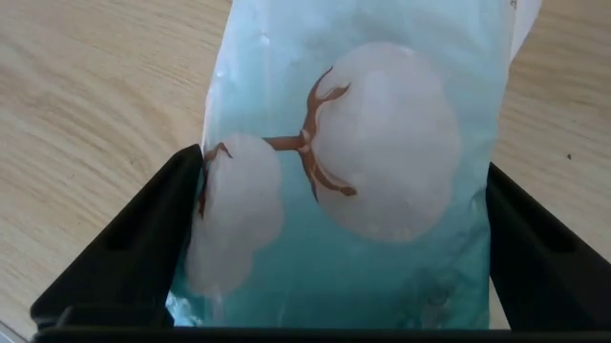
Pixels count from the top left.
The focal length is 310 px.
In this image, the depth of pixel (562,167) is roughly 0.146 m.
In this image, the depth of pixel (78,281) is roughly 0.068 m.
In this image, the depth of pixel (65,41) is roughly 0.197 m.
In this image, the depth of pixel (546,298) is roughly 0.072 m.
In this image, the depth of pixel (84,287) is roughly 0.067 m.
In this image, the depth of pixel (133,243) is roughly 0.078 m.
